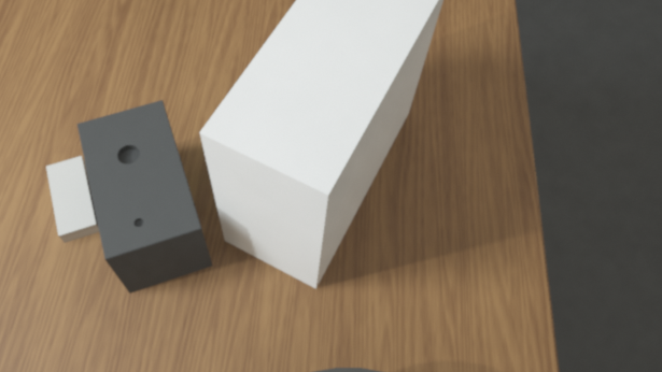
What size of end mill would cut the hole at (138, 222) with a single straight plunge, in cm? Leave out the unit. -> 0.6
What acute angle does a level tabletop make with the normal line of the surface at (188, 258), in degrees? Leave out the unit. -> 0
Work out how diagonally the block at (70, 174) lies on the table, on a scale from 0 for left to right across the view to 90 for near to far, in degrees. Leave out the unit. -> 68
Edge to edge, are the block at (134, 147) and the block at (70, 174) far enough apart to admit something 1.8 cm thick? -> no
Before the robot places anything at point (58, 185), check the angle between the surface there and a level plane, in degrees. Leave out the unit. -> 0
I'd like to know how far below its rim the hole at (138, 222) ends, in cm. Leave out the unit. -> 0.3
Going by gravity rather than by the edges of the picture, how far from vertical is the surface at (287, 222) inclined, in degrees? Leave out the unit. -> 0
